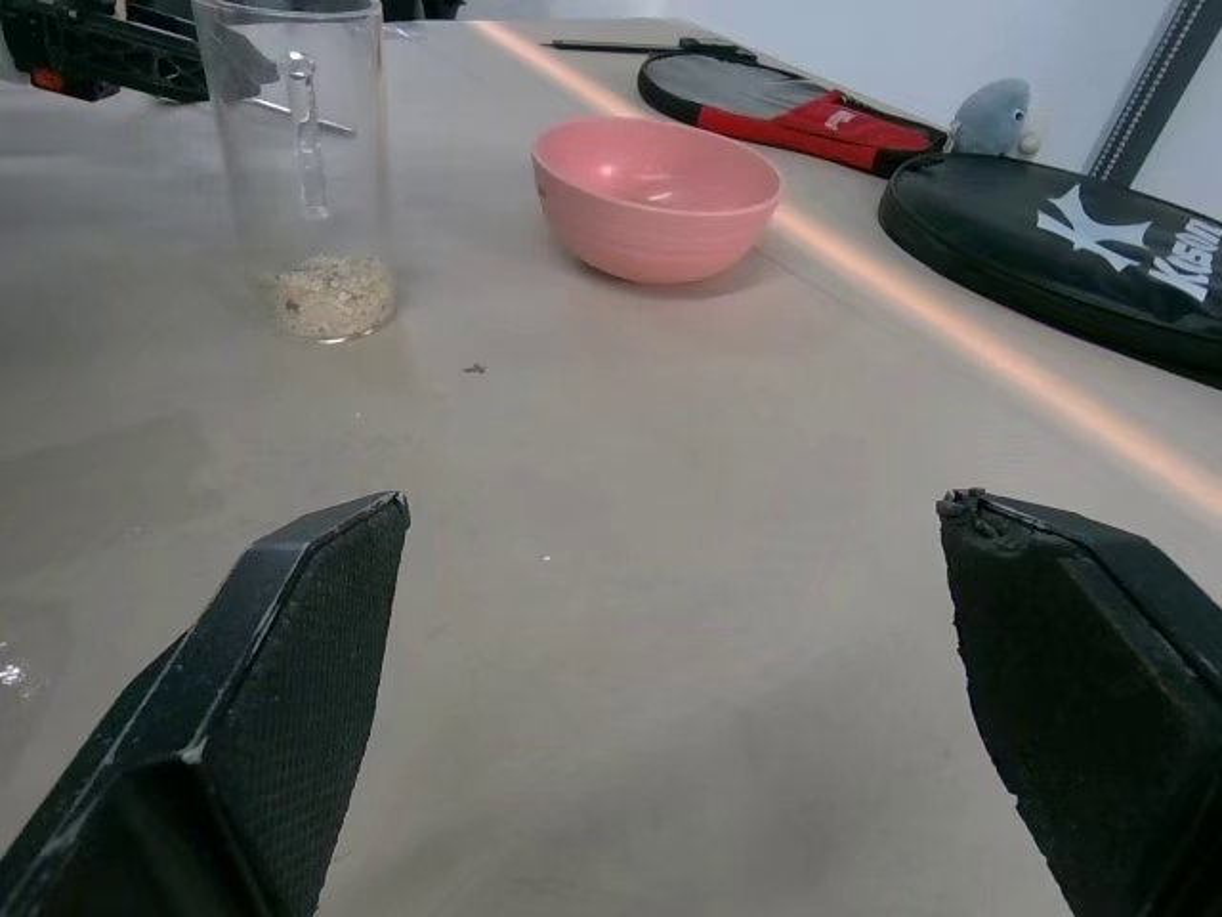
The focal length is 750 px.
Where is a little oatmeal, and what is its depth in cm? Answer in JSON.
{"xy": [333, 298], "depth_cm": 33.1}
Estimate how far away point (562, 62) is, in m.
0.743
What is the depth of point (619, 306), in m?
0.385
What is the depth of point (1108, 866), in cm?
6.7
